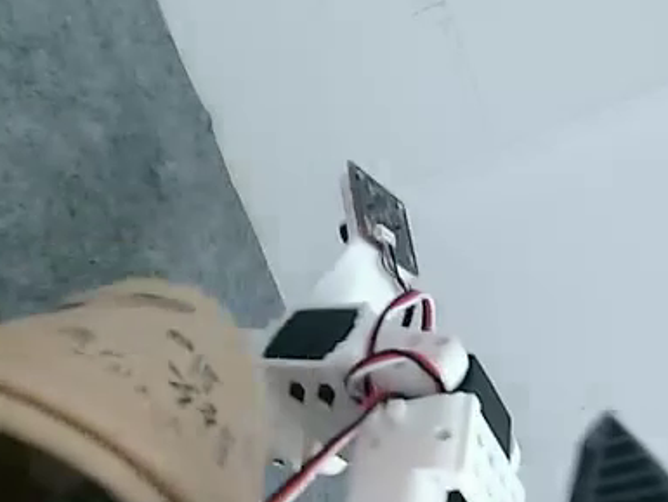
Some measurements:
Prompt: Camera-to-surface at (x=663, y=292) range (cm)?
Response: about 64.4 centimeters

Prompt: If you stretched a string from the surface at (x=622, y=358) straight to the surface at (x=639, y=131), how long would it be (cm)?
Response: about 18.1 centimeters

Prompt: At what distance from the camera does the surface at (x=582, y=134) appear (cm)?
Response: about 64.3 centimeters

